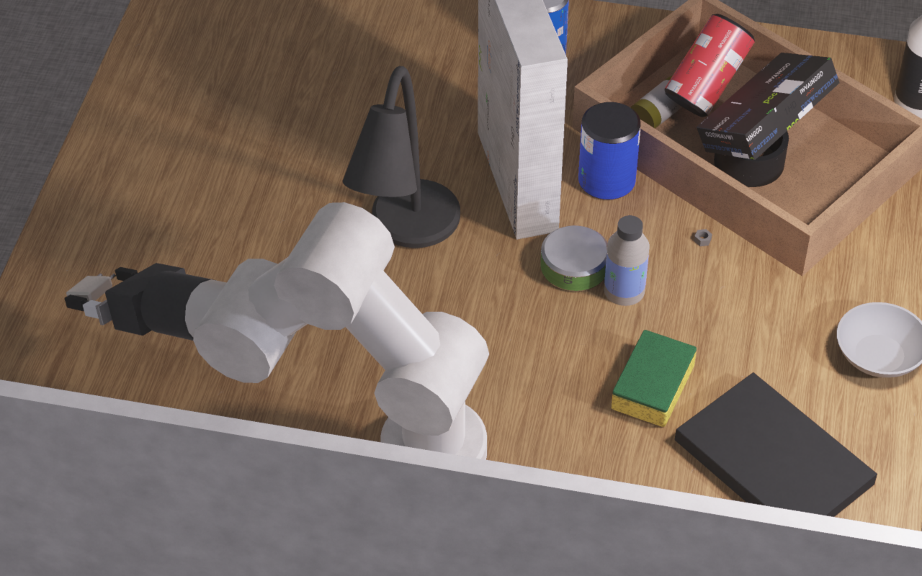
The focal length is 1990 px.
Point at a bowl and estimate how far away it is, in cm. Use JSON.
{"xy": [881, 339], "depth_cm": 239.0}
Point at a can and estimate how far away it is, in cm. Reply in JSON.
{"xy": [574, 258], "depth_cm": 243.5}
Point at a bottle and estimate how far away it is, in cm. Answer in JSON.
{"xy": [627, 263], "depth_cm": 237.1}
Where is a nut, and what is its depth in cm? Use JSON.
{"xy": [701, 240], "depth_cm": 248.6}
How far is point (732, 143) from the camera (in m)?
2.481
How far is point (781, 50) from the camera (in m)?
2.632
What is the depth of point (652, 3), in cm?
404.9
